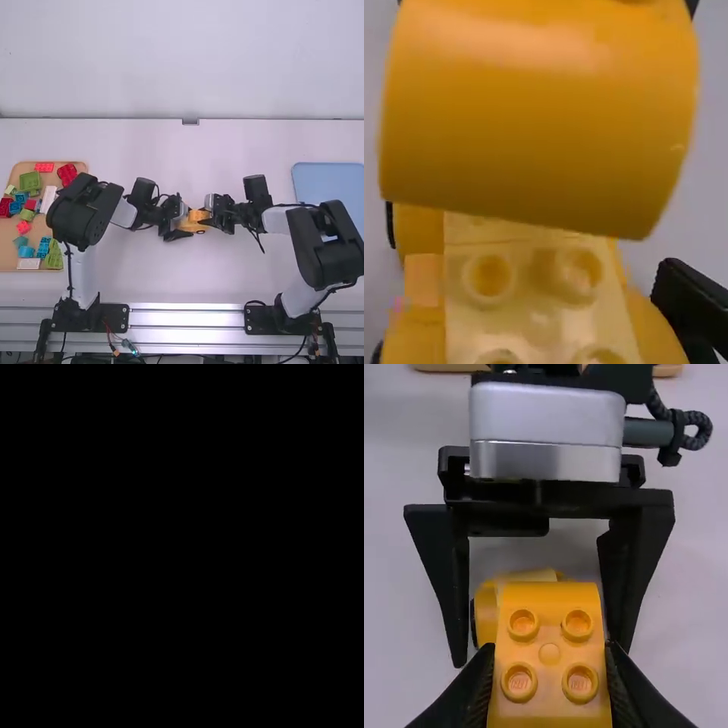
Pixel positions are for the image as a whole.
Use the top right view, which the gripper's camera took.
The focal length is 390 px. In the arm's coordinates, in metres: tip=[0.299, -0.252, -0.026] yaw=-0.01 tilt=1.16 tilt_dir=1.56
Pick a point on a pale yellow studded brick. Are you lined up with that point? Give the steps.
Pale yellow studded brick: pixel (538, 326)
Going straight down, the gripper lands at: (494, 281)
Error right in the picture: about 0.007 m
Error up in the picture: about -0.017 m
Picture right, in the arm's axes = (cos(yaw), sin(yaw)) = (cos(-0.01), sin(-0.01)) = (1.000, -0.010)
Picture up, in the arm's axes = (-sin(yaw), cos(yaw)) = (0.010, 1.000)
Move = error right * picture right + error up * picture up = 0.007 * (1.000, -0.010) + (-0.017) * (0.010, 1.000) = (0.007, -0.017) m
Goal = tip + move = (0.299, -0.252) + (0.007, -0.017) = (0.306, -0.269) m
Length of the move = sqrt(0.007^2 + (-0.017)^2) = 0.018 m
Lined up (within 0.02 m)? 0.018 < 0.02, so yes
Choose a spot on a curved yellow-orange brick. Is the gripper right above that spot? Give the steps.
Curved yellow-orange brick: pixel (533, 118)
Going straight down, the gripper lands at: (494, 281)
Error right in the picture: about 0.003 m
Error up in the picture: about -0.008 m, after correcting for the viewing angle (in raw pixels, the point is above the landing spot)
Picture right, in the arm's axes = (cos(yaw), sin(yaw)) = (cos(-0.01), sin(-0.01)) = (1.000, -0.010)
Picture up, in the arm's axes = (-sin(yaw), cos(yaw)) = (0.010, 1.000)
Move = error right * picture right + error up * picture up = 0.003 * (1.000, -0.010) + (-0.008) * (0.010, 1.000) = (0.003, -0.008) m
Goal = tip + move = (0.299, -0.252) + (0.003, -0.008) = (0.302, -0.260) m
Length of the move = sqrt(0.003^2 + (-0.008)^2) = 0.009 m
Lined up (within 0.02 m)? 0.009 < 0.02, so yes
